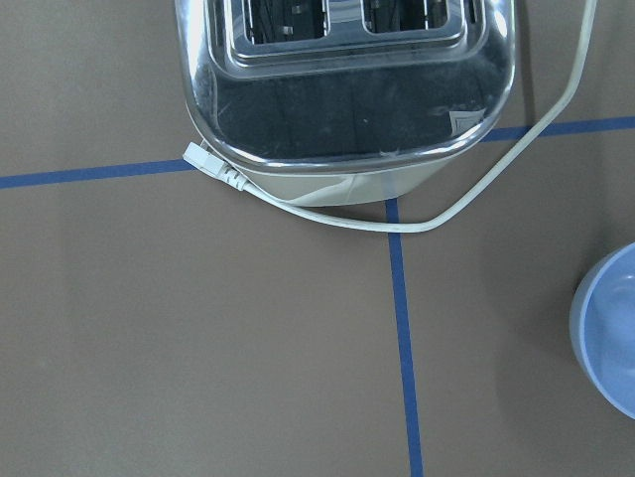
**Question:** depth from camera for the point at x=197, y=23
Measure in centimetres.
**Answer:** About 21 centimetres.

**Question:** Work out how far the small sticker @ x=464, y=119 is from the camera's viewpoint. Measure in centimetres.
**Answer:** Approximately 20 centimetres.

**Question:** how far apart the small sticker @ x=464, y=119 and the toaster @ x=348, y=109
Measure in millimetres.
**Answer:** About 52 millimetres, straight-line.

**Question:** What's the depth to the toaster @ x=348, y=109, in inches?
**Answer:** About 8 inches.

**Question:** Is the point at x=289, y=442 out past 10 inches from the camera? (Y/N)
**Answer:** Y

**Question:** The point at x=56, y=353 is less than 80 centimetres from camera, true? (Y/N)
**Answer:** Y

